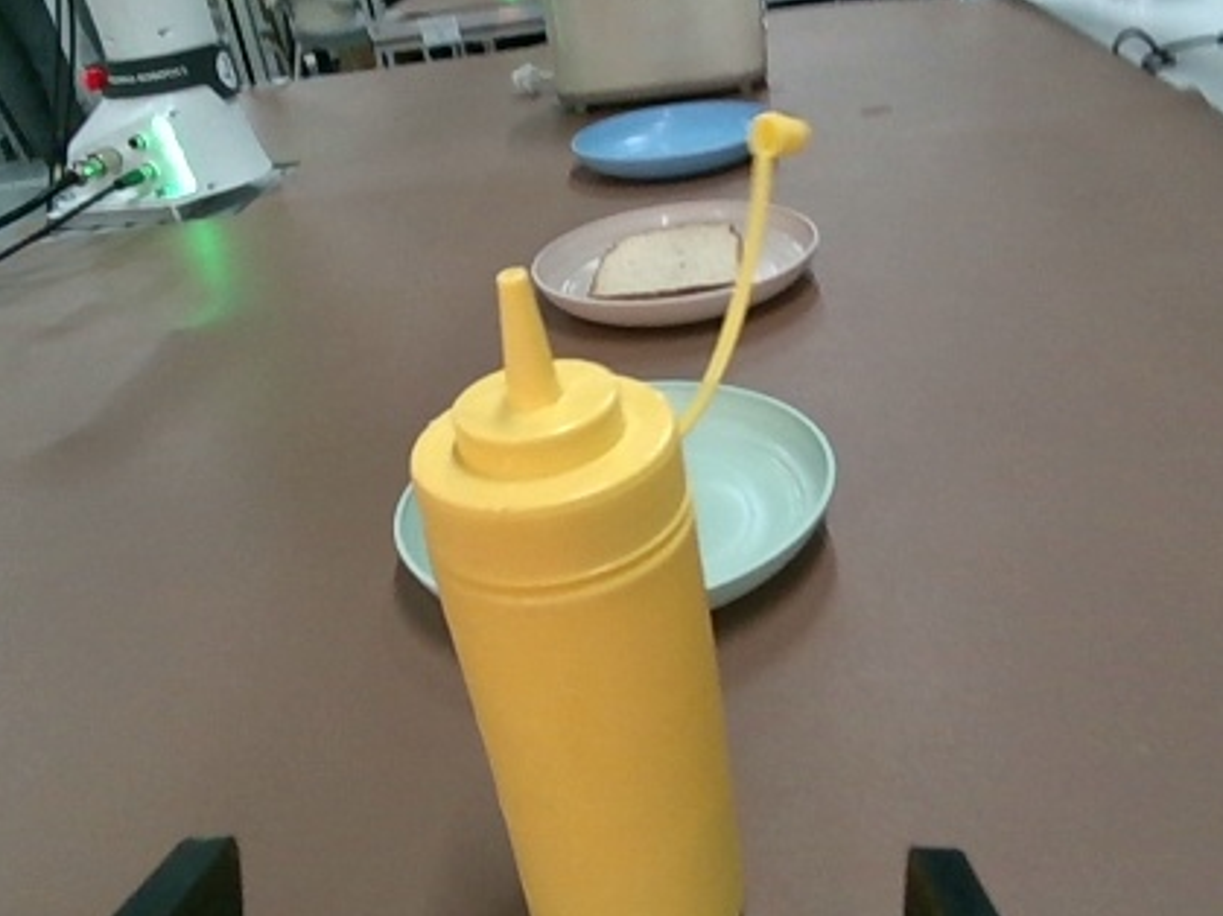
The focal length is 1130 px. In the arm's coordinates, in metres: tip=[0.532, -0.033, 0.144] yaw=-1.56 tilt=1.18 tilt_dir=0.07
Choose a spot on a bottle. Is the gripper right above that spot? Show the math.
Bottle: pixel (585, 689)
Where the gripper would land: below the picture
Offset right in the picture ≈ -0.010 m
Offset up in the picture ≈ 0.084 m
Picture right, in the arm's axes = (cos(yaw), sin(yaw)) = (cos(-1.56), sin(-1.56)) = (0.011, -1.000)
Picture up, in the arm's axes = (-sin(yaw), cos(yaw)) = (1.000, 0.011)
Move = offset right × picture right + offset up × picture up = -0.010 × (0.011, -1.000) + 0.084 × (1.000, 0.011) = (0.084, 0.011) m
New position = tip + move = (0.532, -0.033) + (0.084, 0.011) = (0.616, -0.022) m
Distance to move = √(0.084² + 0.011²) = 0.085 m
Lined up (within 0.02 m)? 0.085 ≥ 0.02, so no
